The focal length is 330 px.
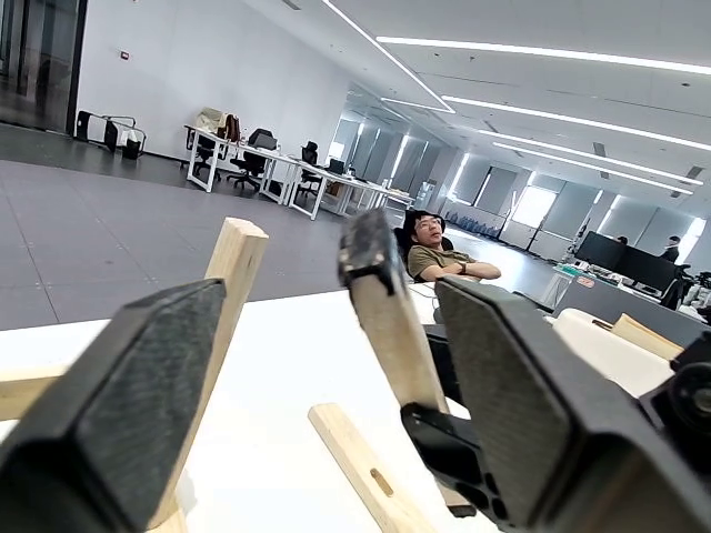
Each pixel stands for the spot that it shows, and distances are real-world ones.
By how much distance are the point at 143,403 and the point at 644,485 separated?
0.310 ft

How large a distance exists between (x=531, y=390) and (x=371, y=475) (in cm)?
34.0

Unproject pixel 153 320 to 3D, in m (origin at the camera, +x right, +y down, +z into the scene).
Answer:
(-0.045, 0.009, 0.076)

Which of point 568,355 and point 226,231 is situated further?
point 226,231

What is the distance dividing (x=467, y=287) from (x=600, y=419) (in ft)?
0.127

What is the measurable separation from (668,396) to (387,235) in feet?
0.532

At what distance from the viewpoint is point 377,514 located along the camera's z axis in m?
0.320

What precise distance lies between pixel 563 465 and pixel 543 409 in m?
0.011

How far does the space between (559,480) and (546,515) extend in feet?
0.034

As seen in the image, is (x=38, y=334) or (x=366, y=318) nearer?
(x=366, y=318)

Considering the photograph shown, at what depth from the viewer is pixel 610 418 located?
0.200ft

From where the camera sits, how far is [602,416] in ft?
0.200

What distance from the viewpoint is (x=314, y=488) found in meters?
0.326

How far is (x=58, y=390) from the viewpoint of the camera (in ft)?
0.211

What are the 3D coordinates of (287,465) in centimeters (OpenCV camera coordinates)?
(-6.6, 18.5, 33.8)

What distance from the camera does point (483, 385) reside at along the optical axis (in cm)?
8.1

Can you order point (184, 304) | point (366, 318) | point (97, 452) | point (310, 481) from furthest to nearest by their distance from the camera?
point (310, 481)
point (366, 318)
point (184, 304)
point (97, 452)

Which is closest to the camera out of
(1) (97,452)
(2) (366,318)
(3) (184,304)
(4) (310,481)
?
(1) (97,452)

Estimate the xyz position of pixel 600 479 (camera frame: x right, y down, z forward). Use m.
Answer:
(0.044, 0.035, 0.060)

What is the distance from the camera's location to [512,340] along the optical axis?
7.0 centimetres

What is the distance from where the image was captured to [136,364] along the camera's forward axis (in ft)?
0.233

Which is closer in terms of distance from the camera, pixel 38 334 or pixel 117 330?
pixel 117 330

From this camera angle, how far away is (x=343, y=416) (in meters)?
0.413
